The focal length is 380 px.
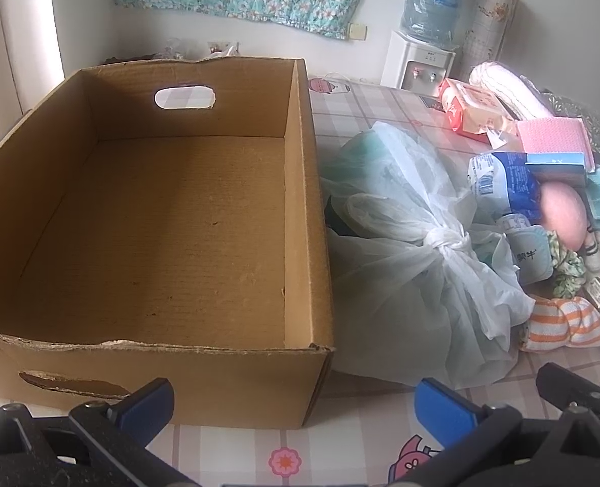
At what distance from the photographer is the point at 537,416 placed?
254 millimetres

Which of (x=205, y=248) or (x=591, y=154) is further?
(x=591, y=154)

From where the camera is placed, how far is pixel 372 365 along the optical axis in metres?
0.24

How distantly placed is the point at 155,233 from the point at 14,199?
0.15m

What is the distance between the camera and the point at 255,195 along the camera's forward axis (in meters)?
0.40

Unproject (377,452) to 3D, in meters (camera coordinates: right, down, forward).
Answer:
(0.055, 0.144, 0.230)

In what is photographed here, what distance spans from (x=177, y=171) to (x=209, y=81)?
0.12 meters

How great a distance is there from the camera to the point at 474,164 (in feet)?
1.49

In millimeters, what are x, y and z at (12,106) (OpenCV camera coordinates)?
(-1294, -686, 1280)

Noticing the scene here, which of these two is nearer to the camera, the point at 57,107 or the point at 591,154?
the point at 57,107

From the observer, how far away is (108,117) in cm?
44.7

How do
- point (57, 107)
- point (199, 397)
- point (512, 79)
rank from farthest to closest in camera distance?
1. point (512, 79)
2. point (57, 107)
3. point (199, 397)

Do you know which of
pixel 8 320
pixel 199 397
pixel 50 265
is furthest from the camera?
pixel 50 265

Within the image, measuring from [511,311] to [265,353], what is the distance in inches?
7.56

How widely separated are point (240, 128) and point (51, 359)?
38.9 cm

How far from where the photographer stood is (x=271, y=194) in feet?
1.34

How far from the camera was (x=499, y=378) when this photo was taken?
27.1cm

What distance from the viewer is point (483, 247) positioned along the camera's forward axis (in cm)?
26.6

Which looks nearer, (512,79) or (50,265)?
(50,265)

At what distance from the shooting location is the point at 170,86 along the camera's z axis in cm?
43.1

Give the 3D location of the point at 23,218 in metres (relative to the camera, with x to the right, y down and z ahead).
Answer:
(-0.272, -0.035, 0.302)

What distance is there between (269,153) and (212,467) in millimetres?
364

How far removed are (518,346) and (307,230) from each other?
0.23 metres
